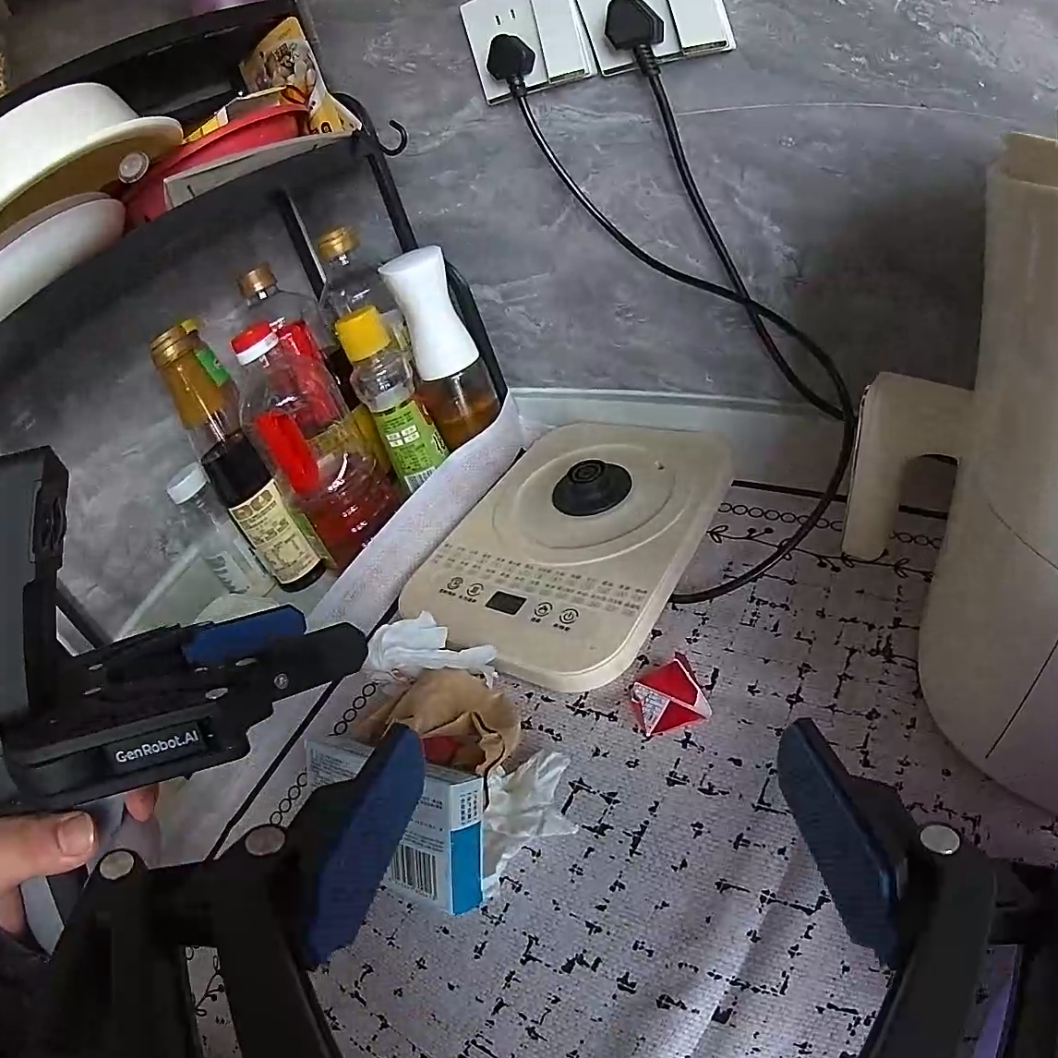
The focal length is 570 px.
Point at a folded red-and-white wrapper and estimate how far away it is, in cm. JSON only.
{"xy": [670, 698], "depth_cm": 29.0}
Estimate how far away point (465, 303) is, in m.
0.410
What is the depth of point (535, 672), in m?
0.297
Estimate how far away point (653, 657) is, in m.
0.316
